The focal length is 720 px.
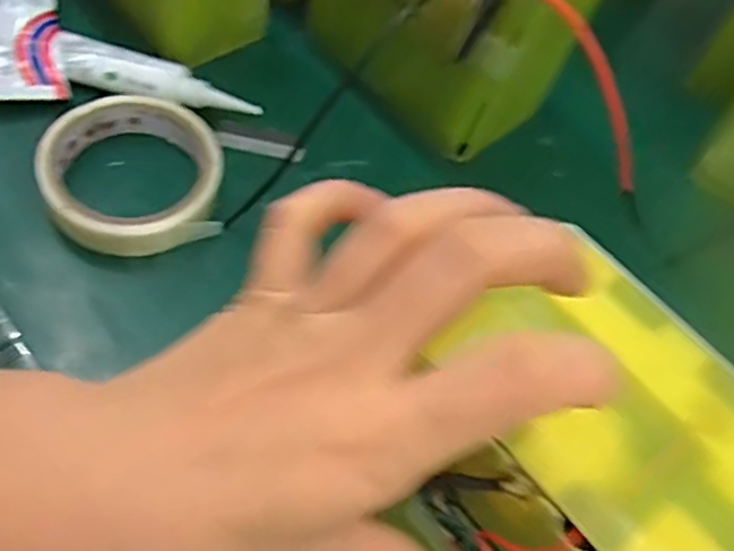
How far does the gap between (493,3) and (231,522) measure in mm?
287

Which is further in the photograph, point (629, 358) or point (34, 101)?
point (34, 101)

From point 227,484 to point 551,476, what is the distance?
86 mm

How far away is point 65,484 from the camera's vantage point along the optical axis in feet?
0.513

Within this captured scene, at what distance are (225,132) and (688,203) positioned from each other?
0.272 m

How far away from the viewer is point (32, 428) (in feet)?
0.521

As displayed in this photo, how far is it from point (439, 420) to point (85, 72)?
342 millimetres

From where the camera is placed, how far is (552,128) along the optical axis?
467mm

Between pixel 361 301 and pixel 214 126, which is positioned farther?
pixel 214 126

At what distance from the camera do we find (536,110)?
468mm

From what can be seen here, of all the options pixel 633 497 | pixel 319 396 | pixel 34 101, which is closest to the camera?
pixel 319 396

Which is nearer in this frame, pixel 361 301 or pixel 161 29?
pixel 361 301

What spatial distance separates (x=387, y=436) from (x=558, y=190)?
325mm

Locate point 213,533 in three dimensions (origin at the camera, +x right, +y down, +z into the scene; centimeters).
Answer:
(-3.4, 5.7, 15.3)

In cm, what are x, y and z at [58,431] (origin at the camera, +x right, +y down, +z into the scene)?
(-7.4, 3.7, 16.1)

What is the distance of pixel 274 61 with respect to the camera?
1.479 feet

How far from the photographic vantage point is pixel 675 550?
188 mm

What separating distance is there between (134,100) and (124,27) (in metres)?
0.084

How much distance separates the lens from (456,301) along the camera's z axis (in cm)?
16.4

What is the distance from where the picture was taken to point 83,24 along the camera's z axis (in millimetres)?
432

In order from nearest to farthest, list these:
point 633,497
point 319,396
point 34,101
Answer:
point 319,396 < point 633,497 < point 34,101

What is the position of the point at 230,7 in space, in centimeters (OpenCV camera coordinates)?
(-8.0, -15.3, 41.2)

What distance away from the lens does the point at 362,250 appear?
6.71 inches
